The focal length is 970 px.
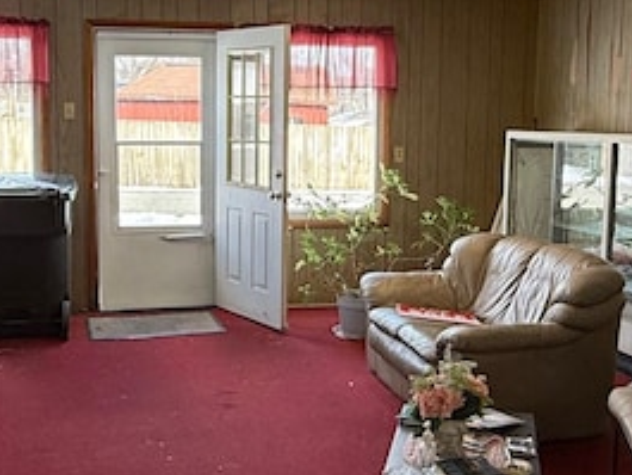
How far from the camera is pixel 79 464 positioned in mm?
3822

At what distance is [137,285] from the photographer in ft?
21.8

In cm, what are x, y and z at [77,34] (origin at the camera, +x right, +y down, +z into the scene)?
(-156, -133, 634)

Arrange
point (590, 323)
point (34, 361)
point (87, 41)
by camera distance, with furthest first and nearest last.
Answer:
point (87, 41) → point (34, 361) → point (590, 323)

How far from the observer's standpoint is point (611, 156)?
17.2 feet

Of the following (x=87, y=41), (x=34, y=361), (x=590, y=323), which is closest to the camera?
(x=590, y=323)

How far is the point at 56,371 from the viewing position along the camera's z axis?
5.16 metres

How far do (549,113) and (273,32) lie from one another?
2.13m

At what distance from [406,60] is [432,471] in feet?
14.6

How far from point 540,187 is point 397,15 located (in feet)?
5.30

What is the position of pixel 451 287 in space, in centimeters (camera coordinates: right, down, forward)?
(73, 27, 519)

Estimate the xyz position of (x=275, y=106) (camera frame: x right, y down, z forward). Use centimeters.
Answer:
(-25, -81, 594)

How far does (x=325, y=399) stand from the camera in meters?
4.70

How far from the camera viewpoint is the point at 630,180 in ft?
17.0

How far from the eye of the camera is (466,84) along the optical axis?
691 cm

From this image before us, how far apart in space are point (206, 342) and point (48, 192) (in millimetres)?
1275

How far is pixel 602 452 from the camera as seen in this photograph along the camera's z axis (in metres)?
4.06

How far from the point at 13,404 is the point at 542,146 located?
351 cm

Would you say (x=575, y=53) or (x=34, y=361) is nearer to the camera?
(x=34, y=361)

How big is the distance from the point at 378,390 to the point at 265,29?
94.2 inches

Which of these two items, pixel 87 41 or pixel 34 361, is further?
pixel 87 41

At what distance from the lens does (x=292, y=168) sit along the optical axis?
261 inches

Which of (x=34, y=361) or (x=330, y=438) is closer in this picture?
(x=330, y=438)
